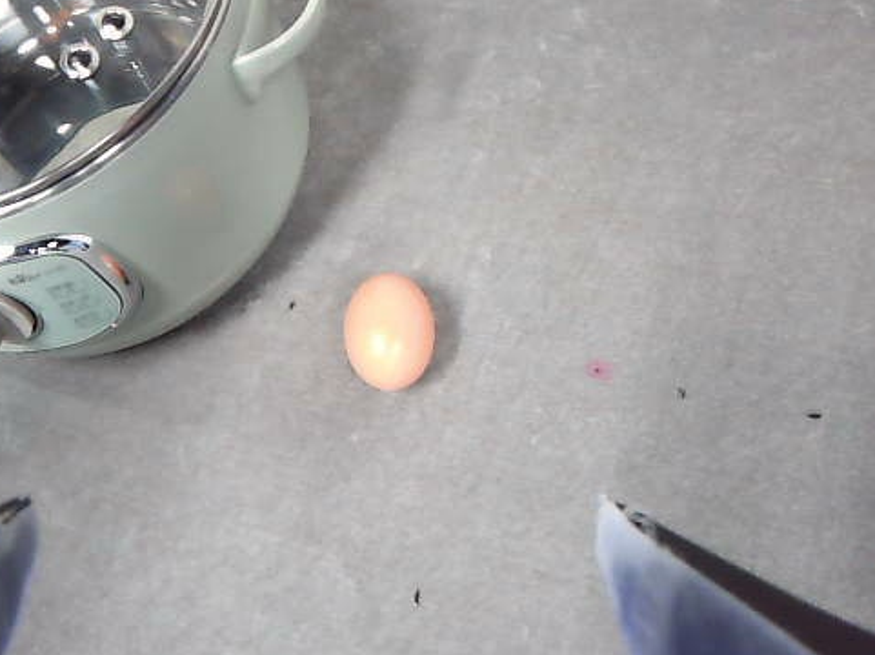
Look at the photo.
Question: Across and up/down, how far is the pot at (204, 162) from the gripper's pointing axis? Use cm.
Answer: Left 5.6 cm; up 2.4 cm.

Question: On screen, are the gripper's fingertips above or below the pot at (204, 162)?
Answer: Below.

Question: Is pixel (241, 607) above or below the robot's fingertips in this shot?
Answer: Below.

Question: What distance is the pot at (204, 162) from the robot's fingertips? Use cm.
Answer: 25.3 cm.

